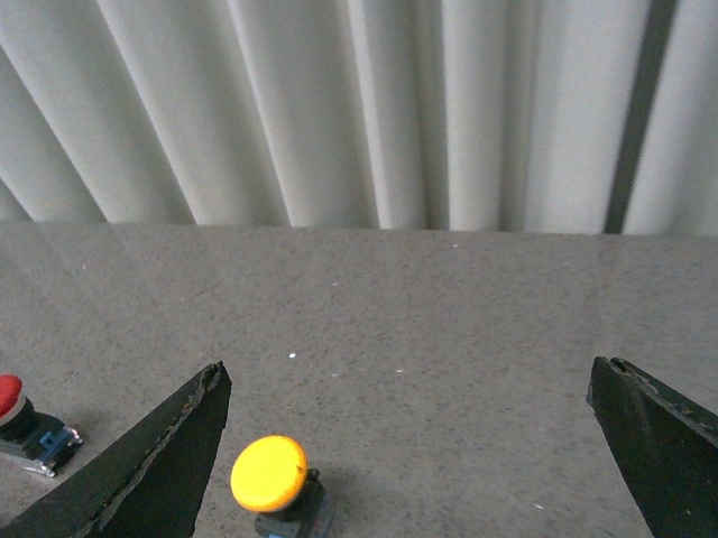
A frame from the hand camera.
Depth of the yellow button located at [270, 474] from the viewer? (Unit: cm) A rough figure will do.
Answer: about 22 cm
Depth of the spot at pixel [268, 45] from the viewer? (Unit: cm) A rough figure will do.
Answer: about 43 cm
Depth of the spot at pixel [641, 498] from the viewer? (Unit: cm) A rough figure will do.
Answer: about 9 cm
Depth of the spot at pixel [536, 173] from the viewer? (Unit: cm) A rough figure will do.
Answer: about 47 cm
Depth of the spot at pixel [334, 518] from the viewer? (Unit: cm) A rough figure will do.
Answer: about 27 cm
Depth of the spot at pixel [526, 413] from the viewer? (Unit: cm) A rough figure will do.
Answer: about 31 cm
